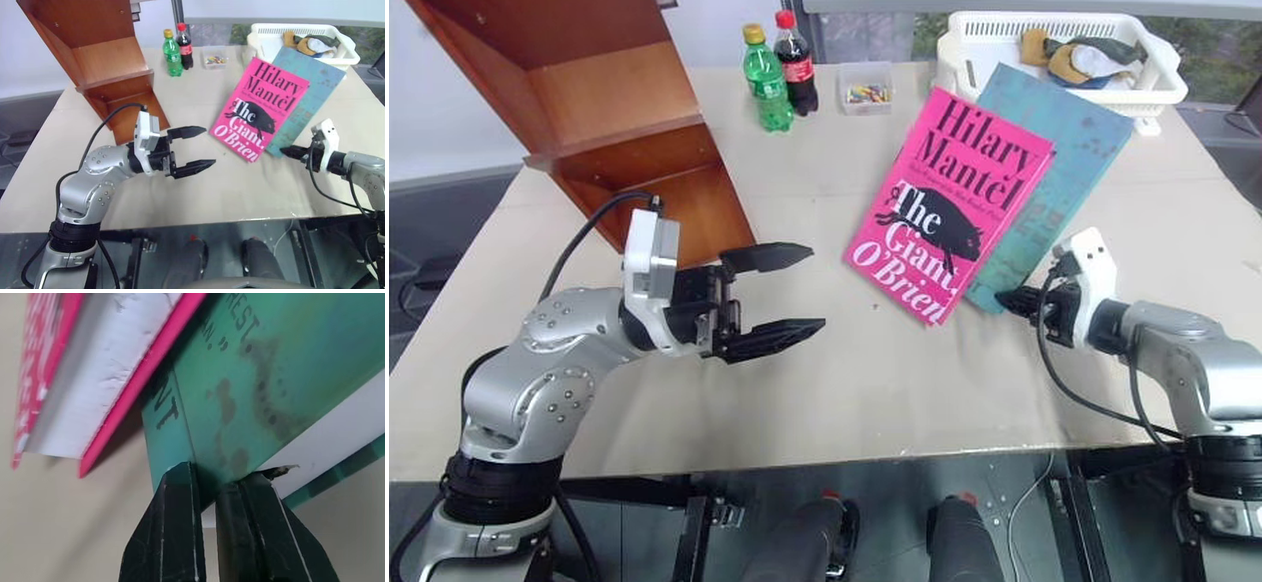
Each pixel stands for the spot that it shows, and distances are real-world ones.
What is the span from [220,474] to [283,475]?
0.016 metres

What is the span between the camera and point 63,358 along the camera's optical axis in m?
0.106

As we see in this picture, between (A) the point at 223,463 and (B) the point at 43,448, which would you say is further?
(B) the point at 43,448

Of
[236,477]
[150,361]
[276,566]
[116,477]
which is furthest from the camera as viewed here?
[116,477]

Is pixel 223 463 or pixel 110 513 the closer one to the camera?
pixel 223 463

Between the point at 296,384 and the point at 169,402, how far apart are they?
58mm

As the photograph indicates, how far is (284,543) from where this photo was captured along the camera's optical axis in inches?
2.52

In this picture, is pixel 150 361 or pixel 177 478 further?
pixel 150 361

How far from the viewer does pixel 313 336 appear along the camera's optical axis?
0.238 ft

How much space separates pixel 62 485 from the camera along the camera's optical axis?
0.523ft

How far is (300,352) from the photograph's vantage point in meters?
0.074

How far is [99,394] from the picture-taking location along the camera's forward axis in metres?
0.123

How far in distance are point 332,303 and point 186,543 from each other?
0.057 metres

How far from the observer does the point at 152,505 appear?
0.076 m

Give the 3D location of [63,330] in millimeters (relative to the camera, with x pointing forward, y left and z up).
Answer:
(98, 38, 32)

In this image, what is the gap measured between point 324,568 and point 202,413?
5.4 centimetres

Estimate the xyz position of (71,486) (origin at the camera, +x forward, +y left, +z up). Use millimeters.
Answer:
(158, 58, -23)

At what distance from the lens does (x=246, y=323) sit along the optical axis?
91 millimetres

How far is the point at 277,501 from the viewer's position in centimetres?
7.3

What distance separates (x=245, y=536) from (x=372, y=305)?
0.050 metres

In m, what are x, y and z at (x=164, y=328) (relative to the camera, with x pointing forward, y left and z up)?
(0.107, 0.009, 0.035)

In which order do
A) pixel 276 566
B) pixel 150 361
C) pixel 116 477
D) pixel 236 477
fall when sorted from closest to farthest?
pixel 276 566 < pixel 236 477 < pixel 150 361 < pixel 116 477

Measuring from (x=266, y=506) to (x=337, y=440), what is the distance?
24mm
